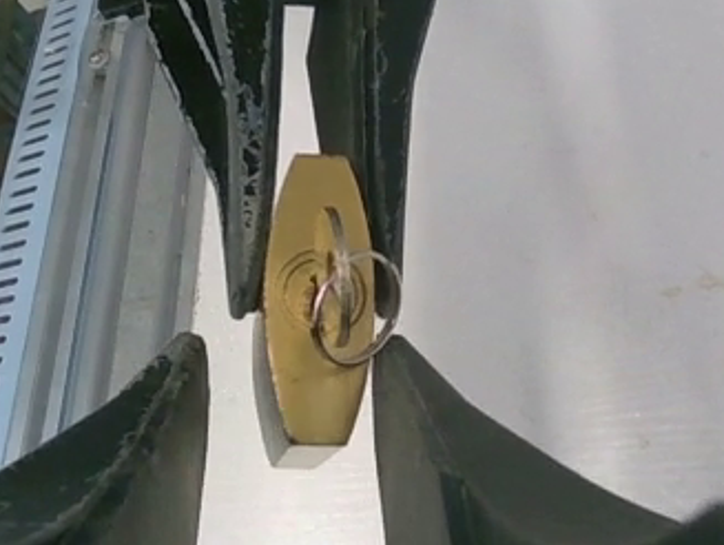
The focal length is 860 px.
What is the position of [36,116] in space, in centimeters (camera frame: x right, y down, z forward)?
(-18.3, -8.8, 47.1)

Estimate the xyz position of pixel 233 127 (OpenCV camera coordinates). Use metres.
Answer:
(-0.021, -0.024, 0.140)

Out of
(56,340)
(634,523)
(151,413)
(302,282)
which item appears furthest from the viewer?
(56,340)

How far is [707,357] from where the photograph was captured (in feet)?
0.961

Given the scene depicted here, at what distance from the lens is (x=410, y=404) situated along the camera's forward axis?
111 millimetres

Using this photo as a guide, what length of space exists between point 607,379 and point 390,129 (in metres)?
0.183

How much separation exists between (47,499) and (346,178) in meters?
0.076

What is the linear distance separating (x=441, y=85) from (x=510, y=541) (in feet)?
1.097

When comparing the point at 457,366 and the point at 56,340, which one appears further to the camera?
the point at 56,340

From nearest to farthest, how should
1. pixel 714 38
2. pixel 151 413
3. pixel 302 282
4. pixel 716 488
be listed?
pixel 151 413 < pixel 302 282 < pixel 716 488 < pixel 714 38

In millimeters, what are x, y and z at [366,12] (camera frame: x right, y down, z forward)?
(1, -43, 141)

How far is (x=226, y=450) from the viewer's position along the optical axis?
332mm

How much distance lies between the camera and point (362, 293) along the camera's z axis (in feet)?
0.431

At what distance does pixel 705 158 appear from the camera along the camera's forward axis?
32.6cm

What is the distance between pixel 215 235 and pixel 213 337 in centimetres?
5.2

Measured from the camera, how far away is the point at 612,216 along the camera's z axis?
0.327m

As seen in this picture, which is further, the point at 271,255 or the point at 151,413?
the point at 271,255

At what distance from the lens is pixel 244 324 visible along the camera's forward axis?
35.7cm

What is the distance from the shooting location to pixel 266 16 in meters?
0.134

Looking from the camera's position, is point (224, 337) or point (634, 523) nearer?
point (634, 523)

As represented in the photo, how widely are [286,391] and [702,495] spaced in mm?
193

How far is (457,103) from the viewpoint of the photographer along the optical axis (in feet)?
1.230

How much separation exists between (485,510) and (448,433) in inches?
0.94
